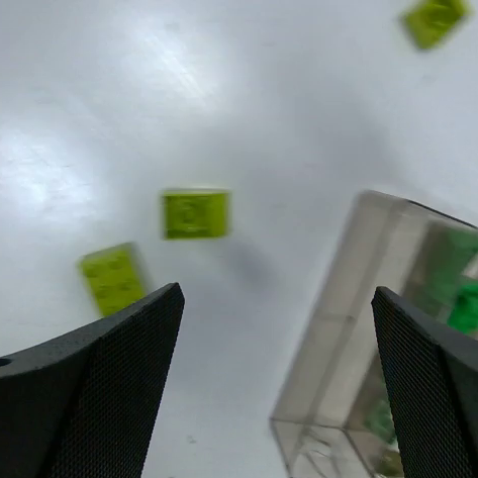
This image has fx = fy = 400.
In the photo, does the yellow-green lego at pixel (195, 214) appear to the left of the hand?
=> Yes.
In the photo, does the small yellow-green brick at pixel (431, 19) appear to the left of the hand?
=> No.
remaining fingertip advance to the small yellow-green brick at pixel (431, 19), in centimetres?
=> 24.0cm.
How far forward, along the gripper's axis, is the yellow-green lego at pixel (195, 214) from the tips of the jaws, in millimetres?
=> 105mm.
